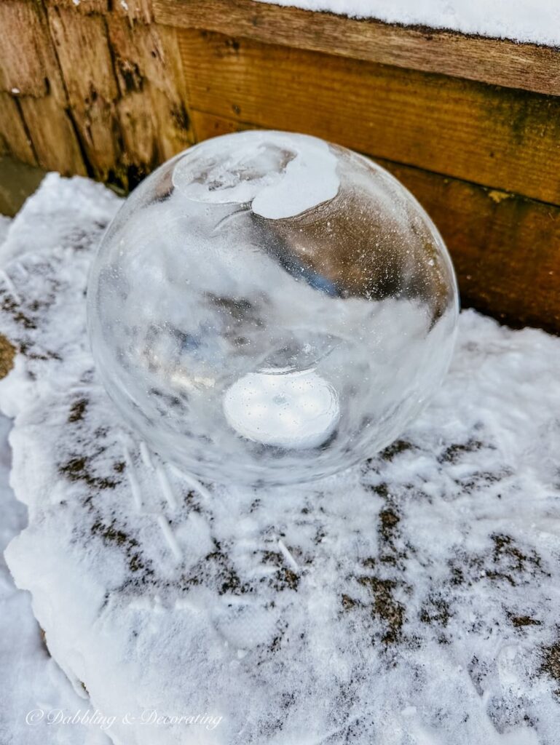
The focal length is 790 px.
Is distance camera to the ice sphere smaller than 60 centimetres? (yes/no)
yes
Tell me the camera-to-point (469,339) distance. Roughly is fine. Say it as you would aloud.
sixty-seven centimetres
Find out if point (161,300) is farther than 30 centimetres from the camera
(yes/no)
yes
